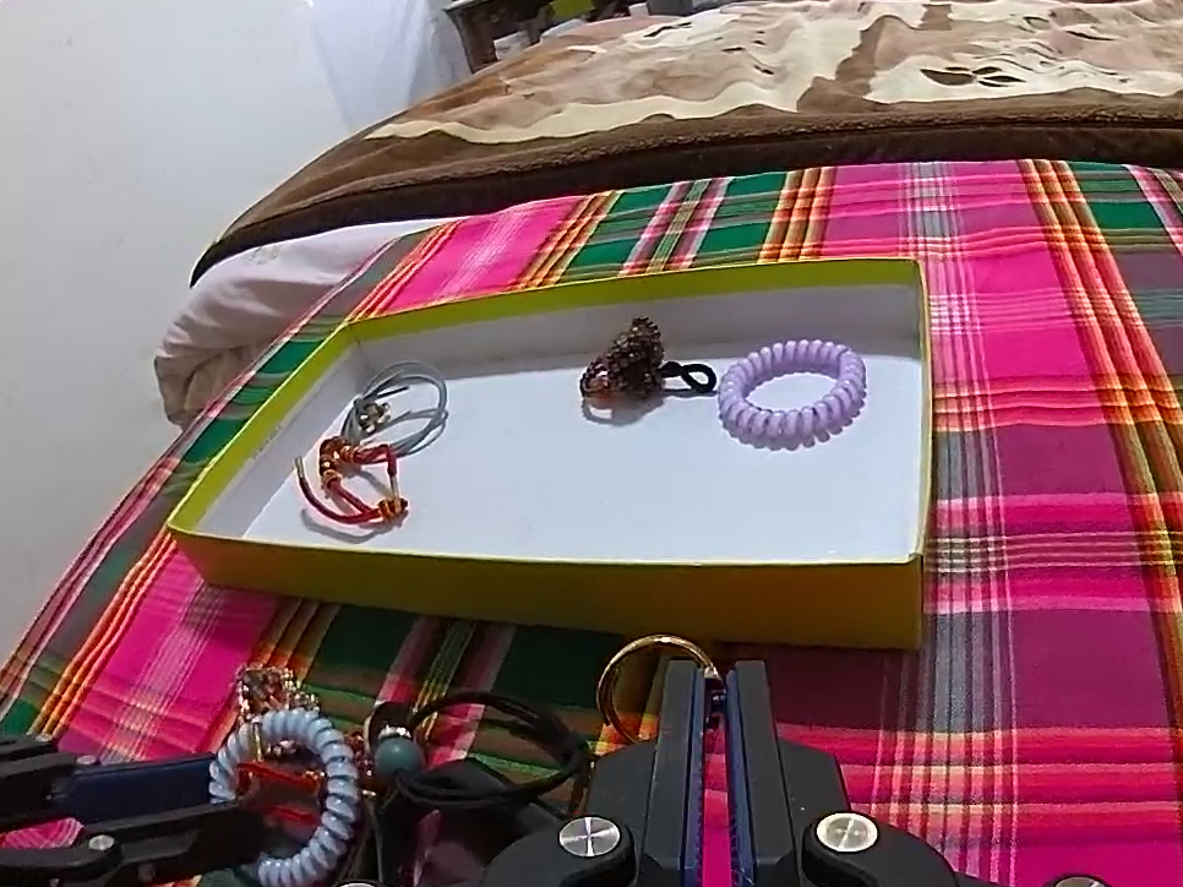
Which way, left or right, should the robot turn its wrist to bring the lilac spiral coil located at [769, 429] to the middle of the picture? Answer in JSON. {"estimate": "right"}
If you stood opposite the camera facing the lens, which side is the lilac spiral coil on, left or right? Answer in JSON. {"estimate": "left"}
